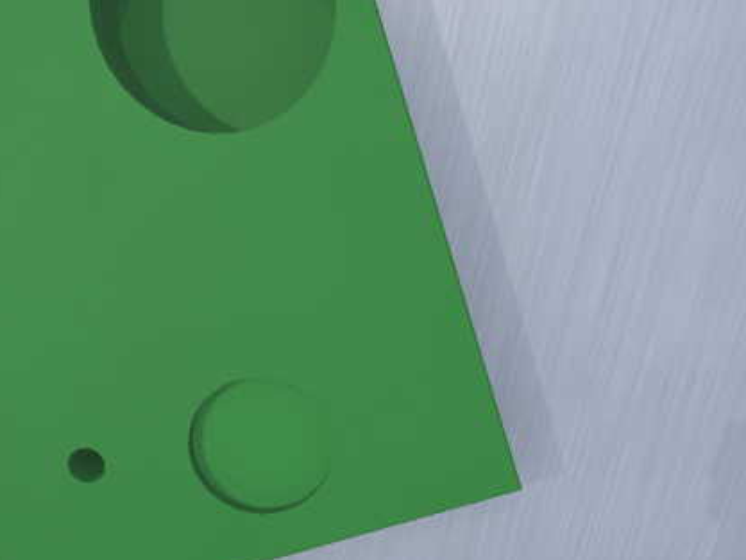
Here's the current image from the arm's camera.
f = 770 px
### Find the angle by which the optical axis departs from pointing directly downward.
10°

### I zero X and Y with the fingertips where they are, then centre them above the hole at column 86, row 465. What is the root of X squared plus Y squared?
7 cm

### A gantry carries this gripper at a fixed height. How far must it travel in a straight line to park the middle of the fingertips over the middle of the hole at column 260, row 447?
3 cm

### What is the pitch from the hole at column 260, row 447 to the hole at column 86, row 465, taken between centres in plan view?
4 cm

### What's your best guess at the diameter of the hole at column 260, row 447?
3 cm

